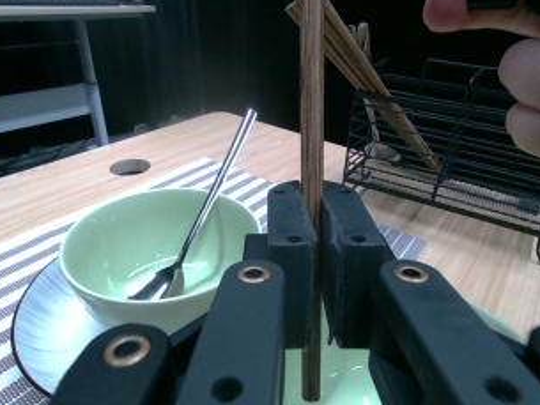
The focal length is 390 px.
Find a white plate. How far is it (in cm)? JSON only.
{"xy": [55, 329], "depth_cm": 24.9}
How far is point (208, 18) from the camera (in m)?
1.391
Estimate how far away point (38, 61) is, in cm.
174.9
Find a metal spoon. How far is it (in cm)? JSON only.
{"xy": [165, 285], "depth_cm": 25.5}
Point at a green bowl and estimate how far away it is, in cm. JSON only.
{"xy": [123, 241], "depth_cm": 27.5}
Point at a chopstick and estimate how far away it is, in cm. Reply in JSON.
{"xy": [344, 53], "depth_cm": 34.5}
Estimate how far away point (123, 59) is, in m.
2.127
